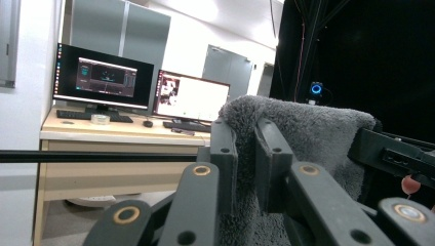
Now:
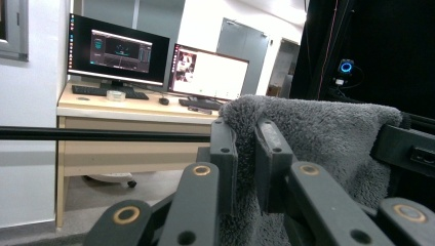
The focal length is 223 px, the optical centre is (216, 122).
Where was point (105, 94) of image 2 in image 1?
[89, 118]
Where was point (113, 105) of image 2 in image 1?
[97, 128]
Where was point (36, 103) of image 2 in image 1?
[20, 127]
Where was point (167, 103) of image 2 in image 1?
[151, 125]
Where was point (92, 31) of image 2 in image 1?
[79, 59]
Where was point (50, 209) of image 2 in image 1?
[27, 236]
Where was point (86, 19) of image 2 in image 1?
[73, 48]
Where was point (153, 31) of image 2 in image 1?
[138, 58]
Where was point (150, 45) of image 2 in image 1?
[135, 71]
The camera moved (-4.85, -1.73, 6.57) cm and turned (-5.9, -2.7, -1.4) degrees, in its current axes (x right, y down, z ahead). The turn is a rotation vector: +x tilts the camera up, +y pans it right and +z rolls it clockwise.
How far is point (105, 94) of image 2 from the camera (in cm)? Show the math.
In image 1: (89, 118)
Lens distortion: small
Without the rotation = (89, 118) rotated by (5.9, 2.7, 1.4) degrees = (102, 92)
Shift in x = 102 - 105 = -3 px, too small to triangulate
Depth ~ 127.9 cm
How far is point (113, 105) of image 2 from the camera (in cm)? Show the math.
In image 1: (97, 128)
Lens distortion: small
Without the rotation = (97, 128) rotated by (5.9, 2.7, 1.4) degrees = (110, 102)
Shift in x = 110 - 113 = -3 px, too small to triangulate
Depth ~ 118.2 cm
